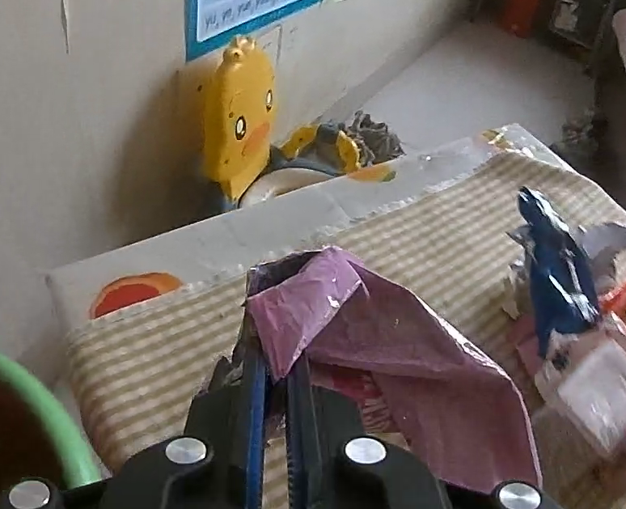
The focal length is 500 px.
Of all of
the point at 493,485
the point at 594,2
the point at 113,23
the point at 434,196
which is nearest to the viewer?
the point at 493,485

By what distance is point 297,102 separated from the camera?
1.013m

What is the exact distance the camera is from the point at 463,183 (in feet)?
1.493

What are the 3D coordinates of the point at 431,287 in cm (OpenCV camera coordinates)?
(8.8, 2.5, 36.3)

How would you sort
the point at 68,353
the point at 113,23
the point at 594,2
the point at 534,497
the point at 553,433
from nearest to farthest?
the point at 534,497
the point at 553,433
the point at 68,353
the point at 113,23
the point at 594,2

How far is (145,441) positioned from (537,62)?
7.239ft

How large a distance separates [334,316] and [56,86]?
0.474m

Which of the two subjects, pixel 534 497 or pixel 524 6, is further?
pixel 524 6

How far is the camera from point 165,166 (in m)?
0.717

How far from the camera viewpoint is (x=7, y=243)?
0.501 metres

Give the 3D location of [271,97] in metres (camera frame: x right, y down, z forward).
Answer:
(-0.064, -0.247, 0.754)

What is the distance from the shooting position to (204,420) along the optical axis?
9.1 centimetres

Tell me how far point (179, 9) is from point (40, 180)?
280mm

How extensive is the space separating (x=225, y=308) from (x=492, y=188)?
0.287 meters

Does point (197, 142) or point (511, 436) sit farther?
point (197, 142)

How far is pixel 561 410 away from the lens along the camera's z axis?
188 millimetres

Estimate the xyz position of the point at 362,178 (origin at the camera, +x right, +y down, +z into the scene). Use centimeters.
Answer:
(4.4, -6.7, 43.6)

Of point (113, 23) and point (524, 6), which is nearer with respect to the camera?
point (113, 23)

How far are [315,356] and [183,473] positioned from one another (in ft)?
0.203

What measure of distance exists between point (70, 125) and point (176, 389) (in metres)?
0.380

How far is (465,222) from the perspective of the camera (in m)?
0.420

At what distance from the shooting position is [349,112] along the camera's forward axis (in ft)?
4.294

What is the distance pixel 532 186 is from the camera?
47.5 centimetres
